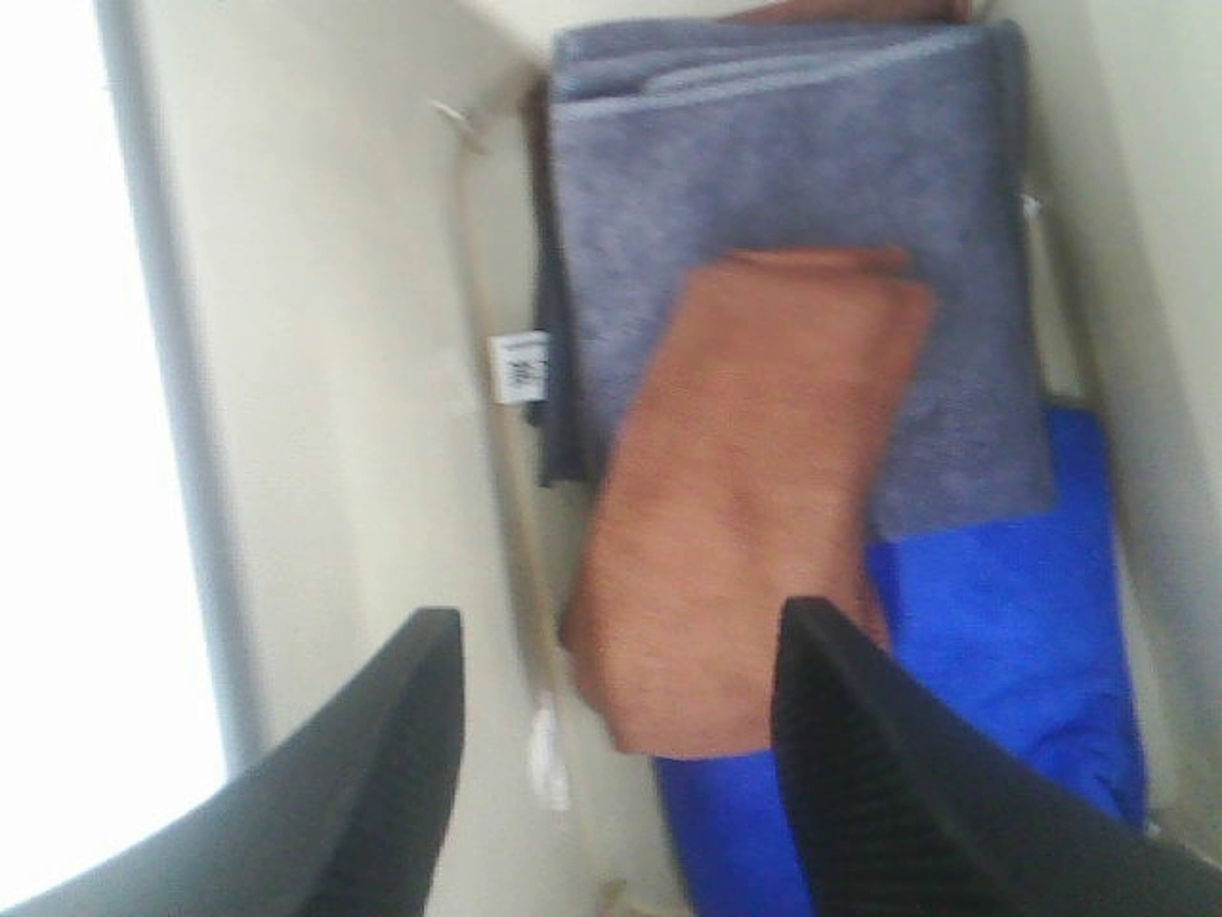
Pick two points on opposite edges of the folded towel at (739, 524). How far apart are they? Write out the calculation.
True span ~ 17.5 cm
Edge pixels: (708, 757), (776, 252)
Span in pixels = sqrt((776 - 708)**2 + (757 - 252)**2) = 510 px
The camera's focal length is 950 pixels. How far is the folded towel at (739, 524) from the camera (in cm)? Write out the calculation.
Distance = focal length * true span / span in pixels = 950 * 17.5 / 510 = 32.6 cm
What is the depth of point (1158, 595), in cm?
34.7
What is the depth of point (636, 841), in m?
0.378
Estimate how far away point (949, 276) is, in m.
0.340
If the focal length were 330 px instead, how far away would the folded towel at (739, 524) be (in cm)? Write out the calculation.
Distance = focal length * true span / span in pixels = 330 * 17.5 / 510 = 11.3 cm
